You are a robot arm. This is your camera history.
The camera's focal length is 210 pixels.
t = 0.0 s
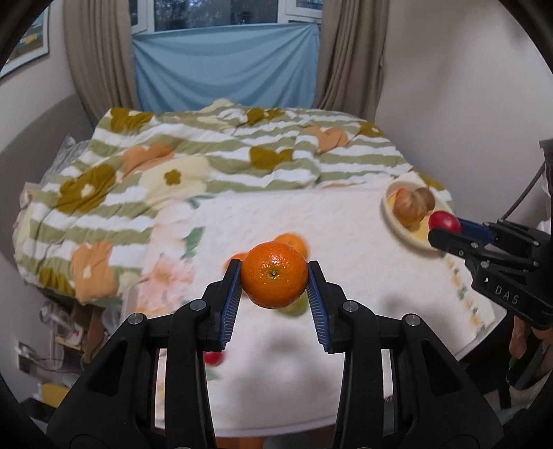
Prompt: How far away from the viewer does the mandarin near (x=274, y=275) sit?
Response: 3.9 in

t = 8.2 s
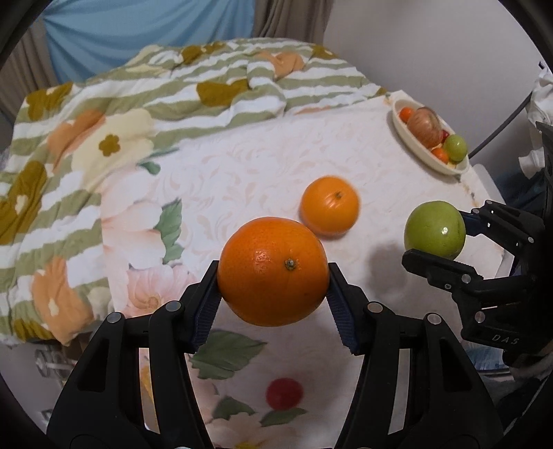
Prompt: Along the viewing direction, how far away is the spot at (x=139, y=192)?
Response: 8.4 in

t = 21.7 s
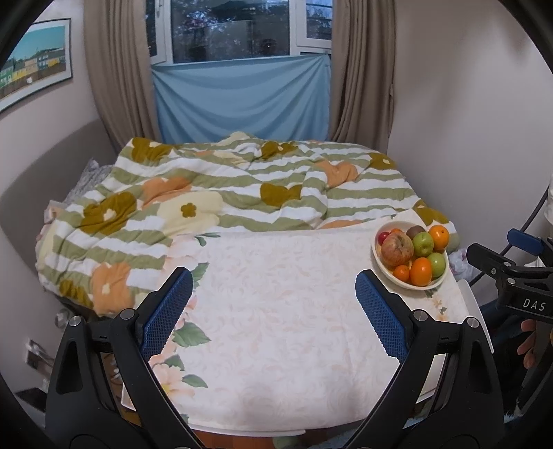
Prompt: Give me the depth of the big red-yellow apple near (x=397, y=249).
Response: 14.1 in

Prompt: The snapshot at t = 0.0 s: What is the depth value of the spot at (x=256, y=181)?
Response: 29.3 in

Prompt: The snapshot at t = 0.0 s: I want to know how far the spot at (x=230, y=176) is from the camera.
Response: 29.7 in

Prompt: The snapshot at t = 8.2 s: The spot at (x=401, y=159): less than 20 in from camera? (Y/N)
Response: Y

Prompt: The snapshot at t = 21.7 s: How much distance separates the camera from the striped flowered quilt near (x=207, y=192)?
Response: 33.4 in

